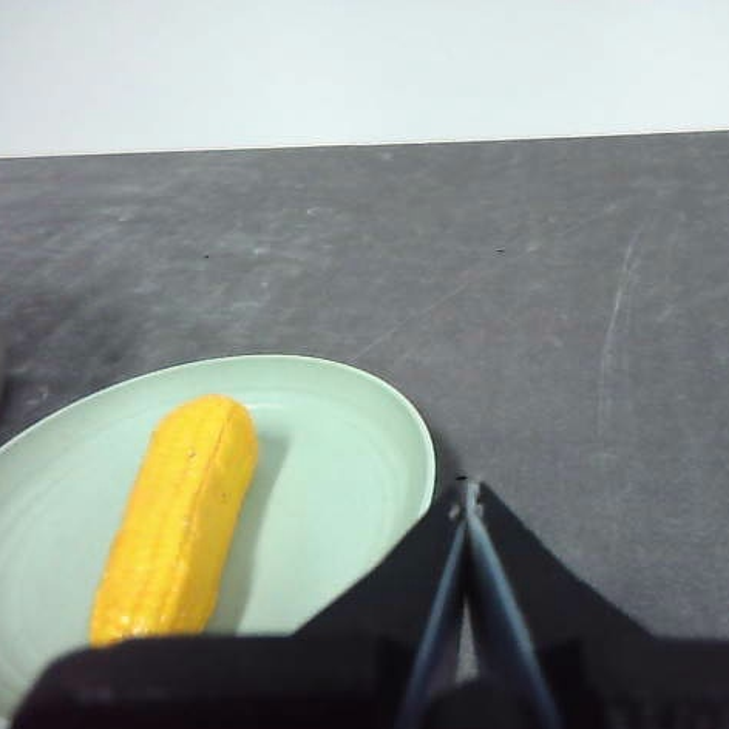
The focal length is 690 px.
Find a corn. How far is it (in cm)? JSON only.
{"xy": [158, 589], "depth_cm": 22.6}
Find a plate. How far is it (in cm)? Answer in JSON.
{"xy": [343, 481], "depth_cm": 31.1}
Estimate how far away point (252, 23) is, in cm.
71.0
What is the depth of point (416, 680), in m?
0.08
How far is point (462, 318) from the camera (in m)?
0.43
